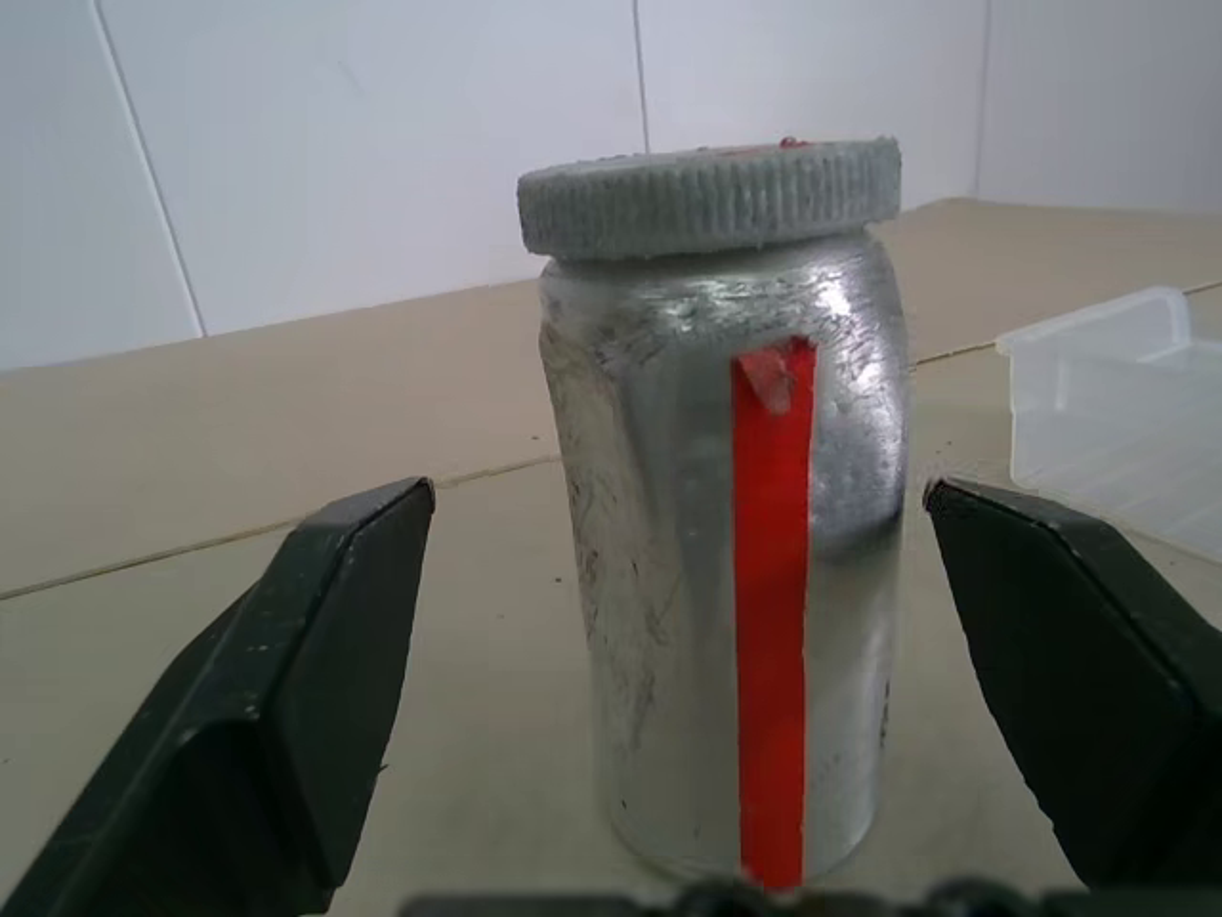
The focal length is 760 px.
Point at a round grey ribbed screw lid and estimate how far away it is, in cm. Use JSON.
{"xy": [713, 190], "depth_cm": 8.1}
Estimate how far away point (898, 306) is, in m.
0.09
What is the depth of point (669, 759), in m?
0.11
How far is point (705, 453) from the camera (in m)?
0.09
